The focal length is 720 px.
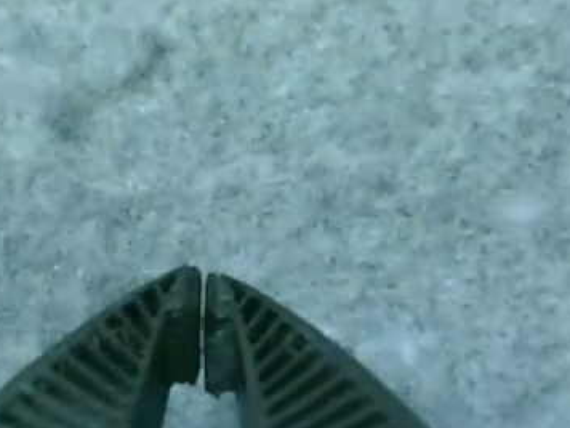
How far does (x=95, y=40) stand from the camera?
143 millimetres

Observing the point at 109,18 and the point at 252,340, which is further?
the point at 109,18

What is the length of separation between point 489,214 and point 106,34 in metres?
0.083

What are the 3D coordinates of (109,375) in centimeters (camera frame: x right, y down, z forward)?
(-2.4, 2.2, 10.1)

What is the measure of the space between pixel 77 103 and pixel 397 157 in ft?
0.211

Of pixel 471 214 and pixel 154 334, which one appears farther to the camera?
pixel 471 214

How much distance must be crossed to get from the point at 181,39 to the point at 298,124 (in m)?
0.029

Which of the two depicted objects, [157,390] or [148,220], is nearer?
[157,390]

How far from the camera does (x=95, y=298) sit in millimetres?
140

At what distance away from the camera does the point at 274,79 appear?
0.140m

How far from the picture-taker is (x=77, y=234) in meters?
0.141

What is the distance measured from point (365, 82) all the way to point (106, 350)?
0.069 m

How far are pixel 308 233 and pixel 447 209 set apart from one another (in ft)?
0.086

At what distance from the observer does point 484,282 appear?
13.4 cm

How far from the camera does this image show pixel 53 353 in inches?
4.03

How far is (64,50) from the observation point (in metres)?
0.144

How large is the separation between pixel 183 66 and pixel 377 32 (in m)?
0.039

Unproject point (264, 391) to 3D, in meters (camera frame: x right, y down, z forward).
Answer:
(-0.003, 0.024, 0.100)

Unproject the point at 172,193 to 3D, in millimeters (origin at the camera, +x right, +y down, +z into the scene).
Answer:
(-22, -4, 140)

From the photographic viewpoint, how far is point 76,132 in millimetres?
142

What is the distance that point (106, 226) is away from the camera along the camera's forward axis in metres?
0.140
